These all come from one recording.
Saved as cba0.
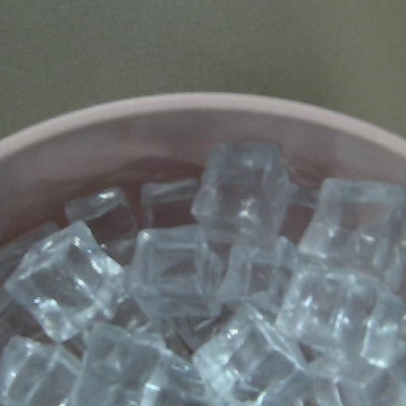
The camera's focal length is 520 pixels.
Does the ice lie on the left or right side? left
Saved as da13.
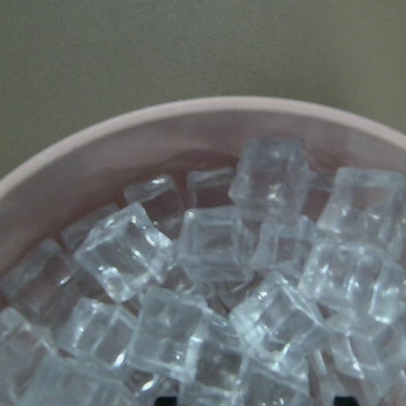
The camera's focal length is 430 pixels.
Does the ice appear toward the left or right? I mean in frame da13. left
